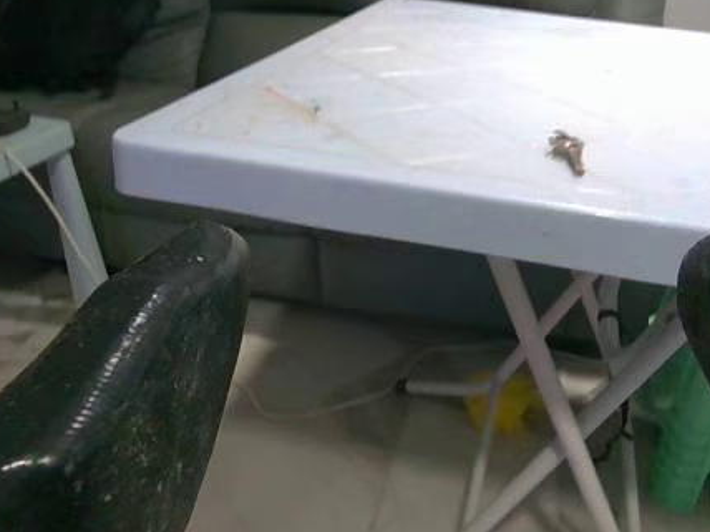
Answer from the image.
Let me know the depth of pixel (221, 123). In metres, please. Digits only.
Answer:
0.520
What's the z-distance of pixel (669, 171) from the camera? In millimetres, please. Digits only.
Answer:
459
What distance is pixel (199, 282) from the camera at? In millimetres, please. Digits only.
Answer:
82
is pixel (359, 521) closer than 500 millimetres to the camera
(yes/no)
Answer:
No.
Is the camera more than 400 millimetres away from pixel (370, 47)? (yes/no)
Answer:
Yes.
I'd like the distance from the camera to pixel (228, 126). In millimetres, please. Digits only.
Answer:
513
